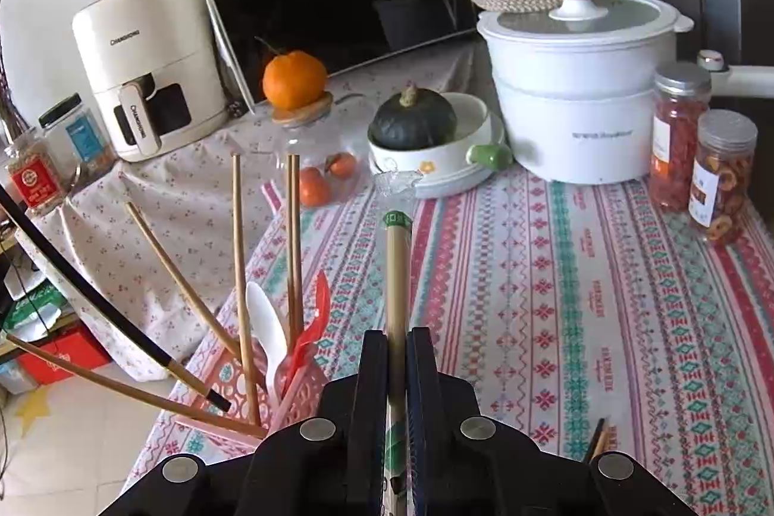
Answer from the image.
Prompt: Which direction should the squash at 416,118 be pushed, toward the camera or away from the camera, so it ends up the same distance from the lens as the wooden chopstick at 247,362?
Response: toward the camera

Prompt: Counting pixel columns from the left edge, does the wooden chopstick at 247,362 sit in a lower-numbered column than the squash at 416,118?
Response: yes

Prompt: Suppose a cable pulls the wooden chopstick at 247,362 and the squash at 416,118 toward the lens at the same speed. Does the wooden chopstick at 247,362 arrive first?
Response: yes

